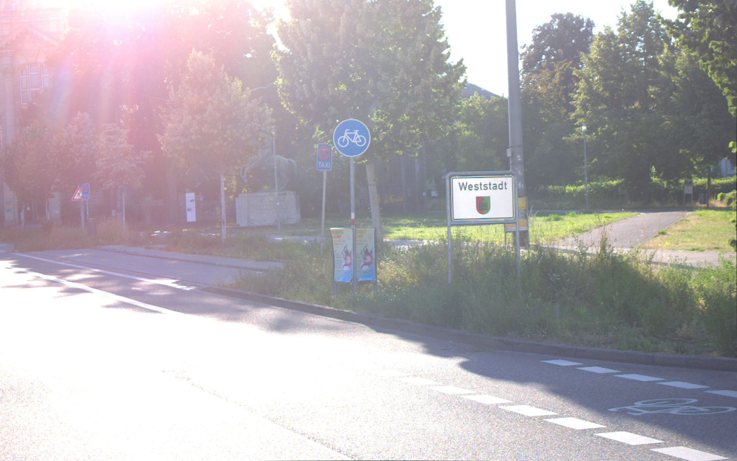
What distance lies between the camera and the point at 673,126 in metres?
72.4

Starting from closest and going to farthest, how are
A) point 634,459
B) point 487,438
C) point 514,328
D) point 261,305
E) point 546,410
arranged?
point 634,459 < point 487,438 < point 546,410 < point 514,328 < point 261,305

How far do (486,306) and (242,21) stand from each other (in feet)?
202

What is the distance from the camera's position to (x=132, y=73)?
240ft

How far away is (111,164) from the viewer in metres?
69.2

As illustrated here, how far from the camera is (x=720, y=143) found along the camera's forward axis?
71.2 meters

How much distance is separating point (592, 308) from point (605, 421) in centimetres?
826

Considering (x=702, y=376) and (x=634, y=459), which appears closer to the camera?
(x=634, y=459)

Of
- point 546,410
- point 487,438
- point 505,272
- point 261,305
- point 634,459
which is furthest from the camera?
point 261,305

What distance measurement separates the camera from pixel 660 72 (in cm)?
7915

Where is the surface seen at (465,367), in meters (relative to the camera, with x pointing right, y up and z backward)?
(1.01, -1.43, -13.36)

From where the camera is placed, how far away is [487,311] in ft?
51.2

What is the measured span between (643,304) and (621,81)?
65.3 m

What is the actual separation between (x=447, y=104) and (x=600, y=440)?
63.5ft

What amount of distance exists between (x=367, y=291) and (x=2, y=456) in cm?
1195

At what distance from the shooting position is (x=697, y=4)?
16.5 metres

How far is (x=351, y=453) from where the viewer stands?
28.5ft

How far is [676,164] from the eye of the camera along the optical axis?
77396 millimetres

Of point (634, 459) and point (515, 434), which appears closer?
point (634, 459)

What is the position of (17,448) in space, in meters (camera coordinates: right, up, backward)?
(-2.39, -1.52, -9.02)

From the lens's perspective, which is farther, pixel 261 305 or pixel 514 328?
pixel 261 305

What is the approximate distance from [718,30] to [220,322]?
824cm

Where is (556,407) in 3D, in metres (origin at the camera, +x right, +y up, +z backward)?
(1.54, -1.45, -10.61)
